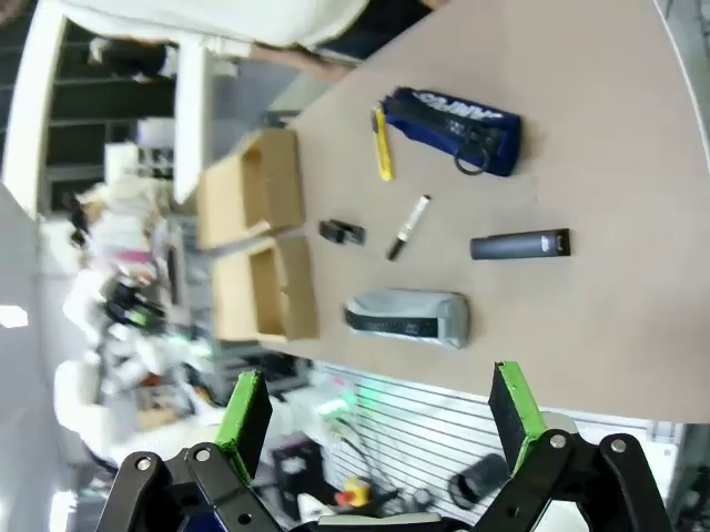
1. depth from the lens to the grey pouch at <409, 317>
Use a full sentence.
Relative to the camera, the grey pouch at <409, 317> sits at a depth of 21.5 inches.
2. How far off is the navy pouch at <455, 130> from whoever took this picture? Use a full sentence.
Seen from the camera, the navy pouch at <455, 130> lies at a depth of 17.3 inches.
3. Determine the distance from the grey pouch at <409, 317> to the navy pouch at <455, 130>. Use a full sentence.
The grey pouch at <409, 317> and the navy pouch at <455, 130> are 9.9 inches apart.
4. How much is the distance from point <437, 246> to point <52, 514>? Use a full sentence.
The segment joining point <437, 246> and point <52, 514> has a length of 196.4 inches.
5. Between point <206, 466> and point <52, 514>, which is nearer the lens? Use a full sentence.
In the comparison between point <52, 514> and point <206, 466>, the closer to the camera is point <206, 466>.
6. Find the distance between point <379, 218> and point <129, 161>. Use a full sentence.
As the crow flies, point <379, 218> to point <129, 161> is 201.4 inches.
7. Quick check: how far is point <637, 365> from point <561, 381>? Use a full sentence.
As the crow flies, point <637, 365> to point <561, 381> is 4.1 inches.
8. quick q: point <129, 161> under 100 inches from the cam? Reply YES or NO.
NO.
